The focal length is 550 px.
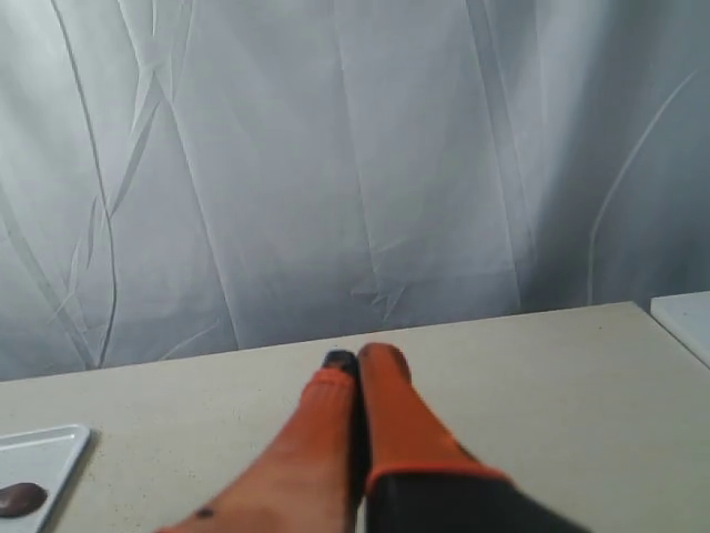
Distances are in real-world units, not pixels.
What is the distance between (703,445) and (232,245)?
25.67 inches

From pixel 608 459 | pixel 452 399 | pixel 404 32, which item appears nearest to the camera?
pixel 608 459

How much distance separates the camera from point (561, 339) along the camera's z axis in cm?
71.1

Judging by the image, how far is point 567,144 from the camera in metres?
0.795

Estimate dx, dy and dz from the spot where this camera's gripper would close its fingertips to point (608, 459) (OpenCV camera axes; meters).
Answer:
(0.238, 0.169, 0.399)

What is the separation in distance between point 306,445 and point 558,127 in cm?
78.9

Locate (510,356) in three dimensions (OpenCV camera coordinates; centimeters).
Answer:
(19.8, 14.3, 69.0)

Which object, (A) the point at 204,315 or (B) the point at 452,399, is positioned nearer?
(B) the point at 452,399

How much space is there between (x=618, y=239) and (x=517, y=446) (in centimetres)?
44.7

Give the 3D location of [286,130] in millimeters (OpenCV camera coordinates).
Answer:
(-96, -163, 788)

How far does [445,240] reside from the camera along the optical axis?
85.7 centimetres

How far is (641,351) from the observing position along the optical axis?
0.663 metres

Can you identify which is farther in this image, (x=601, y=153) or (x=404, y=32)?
(x=601, y=153)

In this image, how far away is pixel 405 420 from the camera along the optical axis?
86 mm

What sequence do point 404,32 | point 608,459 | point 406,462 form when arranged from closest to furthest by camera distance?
point 406,462 → point 608,459 → point 404,32

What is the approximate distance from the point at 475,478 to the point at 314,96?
738mm

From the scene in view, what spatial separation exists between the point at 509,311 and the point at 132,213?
2.027 feet

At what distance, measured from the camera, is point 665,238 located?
0.854m

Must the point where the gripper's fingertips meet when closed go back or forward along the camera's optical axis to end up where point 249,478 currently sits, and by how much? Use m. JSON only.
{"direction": "back", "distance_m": 0.048}

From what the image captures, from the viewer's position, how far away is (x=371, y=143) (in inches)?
31.29

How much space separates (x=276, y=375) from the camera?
2.365ft

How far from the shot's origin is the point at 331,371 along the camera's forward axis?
10.5 centimetres

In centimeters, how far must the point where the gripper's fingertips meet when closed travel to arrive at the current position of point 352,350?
64.1

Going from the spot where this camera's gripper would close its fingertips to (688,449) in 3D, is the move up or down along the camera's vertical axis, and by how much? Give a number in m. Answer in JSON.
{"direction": "down", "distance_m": 0.159}

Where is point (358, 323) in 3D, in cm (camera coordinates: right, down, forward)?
(0.9, 13.5, 91.8)

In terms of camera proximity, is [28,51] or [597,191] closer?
[28,51]

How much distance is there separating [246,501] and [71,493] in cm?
62.4
